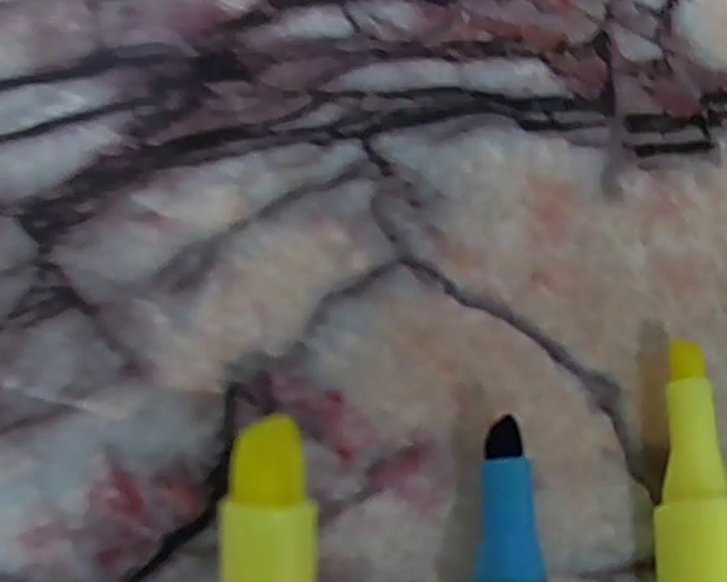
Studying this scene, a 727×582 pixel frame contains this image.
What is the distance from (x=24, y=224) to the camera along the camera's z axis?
0.135 meters

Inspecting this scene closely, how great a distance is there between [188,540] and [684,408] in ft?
0.265

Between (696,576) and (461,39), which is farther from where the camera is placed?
(461,39)

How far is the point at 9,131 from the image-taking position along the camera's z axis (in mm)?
141

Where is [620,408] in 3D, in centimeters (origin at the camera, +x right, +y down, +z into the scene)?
(4.3, 1.9, 13.7)

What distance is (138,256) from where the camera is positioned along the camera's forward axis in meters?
0.136

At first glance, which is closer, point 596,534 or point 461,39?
point 596,534

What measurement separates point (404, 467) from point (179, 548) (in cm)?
3.7

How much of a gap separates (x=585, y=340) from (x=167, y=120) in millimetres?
81

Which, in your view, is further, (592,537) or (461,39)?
(461,39)

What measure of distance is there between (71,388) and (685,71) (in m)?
0.133

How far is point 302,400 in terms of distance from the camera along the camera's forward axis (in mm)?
131

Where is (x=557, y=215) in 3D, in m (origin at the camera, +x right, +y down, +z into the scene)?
(0.034, -0.014, 0.147)

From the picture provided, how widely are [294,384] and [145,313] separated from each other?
26mm

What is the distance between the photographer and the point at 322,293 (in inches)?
5.40

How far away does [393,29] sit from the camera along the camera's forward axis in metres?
0.155

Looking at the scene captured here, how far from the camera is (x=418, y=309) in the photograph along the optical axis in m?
0.138

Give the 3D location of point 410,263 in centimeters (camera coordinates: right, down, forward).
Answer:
(0.8, -0.5, 14.0)

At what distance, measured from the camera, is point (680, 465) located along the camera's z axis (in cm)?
12.6

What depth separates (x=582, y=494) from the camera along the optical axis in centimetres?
13.2

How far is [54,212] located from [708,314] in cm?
11.6
